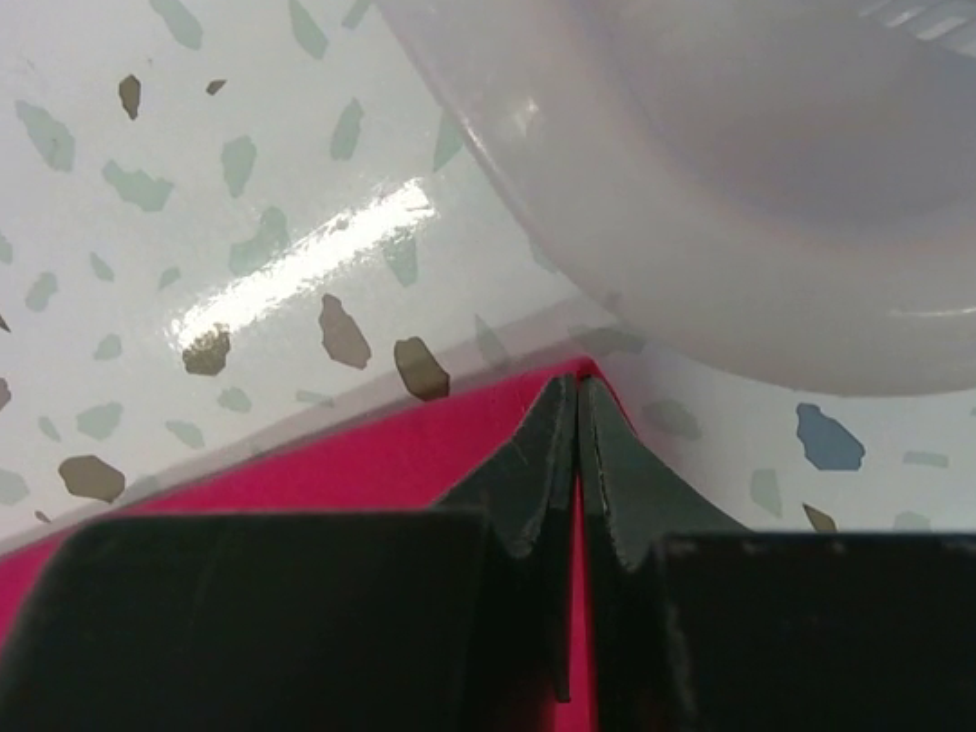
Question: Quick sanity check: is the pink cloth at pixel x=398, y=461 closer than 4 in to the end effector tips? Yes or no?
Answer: yes

